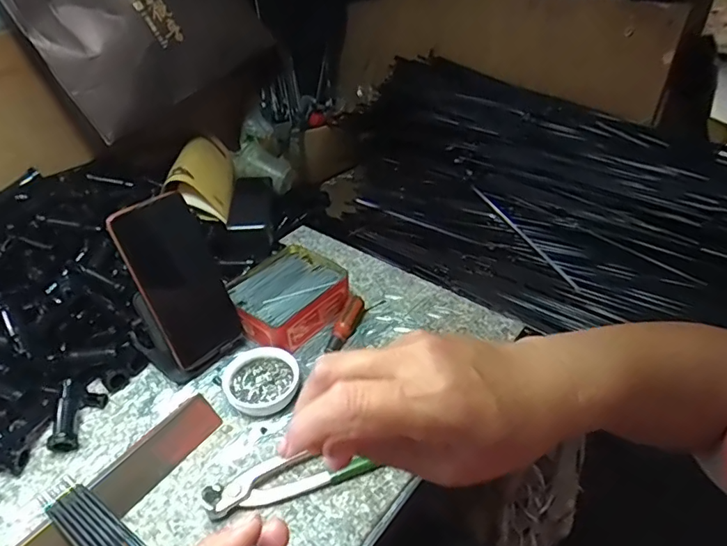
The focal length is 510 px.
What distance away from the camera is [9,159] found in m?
0.640

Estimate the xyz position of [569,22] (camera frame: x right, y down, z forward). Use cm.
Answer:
(29.6, -36.1, 72.9)

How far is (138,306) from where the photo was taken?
0.495 m

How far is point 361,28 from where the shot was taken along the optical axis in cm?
93.6

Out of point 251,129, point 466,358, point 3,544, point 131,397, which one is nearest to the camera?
point 466,358

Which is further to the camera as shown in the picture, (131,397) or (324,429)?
(131,397)

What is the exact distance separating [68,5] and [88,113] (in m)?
0.120

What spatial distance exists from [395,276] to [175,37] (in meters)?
0.416

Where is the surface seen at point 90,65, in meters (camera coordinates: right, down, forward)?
(-0.321, -0.244, 0.594)

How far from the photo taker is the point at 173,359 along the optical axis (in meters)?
0.511

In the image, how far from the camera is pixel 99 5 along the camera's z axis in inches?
23.61

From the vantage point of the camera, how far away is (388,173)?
767 mm

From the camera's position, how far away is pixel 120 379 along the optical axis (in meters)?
0.521

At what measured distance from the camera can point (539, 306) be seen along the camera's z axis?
604mm

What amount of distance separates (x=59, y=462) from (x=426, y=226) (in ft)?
1.651

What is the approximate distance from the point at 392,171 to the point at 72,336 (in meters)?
0.473

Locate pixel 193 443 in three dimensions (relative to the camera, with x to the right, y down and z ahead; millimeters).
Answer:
(-157, 158, 467)

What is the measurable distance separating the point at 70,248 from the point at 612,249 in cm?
63.5

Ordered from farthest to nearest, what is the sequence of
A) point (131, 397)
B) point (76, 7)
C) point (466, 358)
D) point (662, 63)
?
point (662, 63) → point (76, 7) → point (131, 397) → point (466, 358)

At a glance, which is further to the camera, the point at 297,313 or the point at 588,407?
the point at 297,313

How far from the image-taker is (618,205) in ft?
1.951

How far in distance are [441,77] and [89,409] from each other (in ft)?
2.154
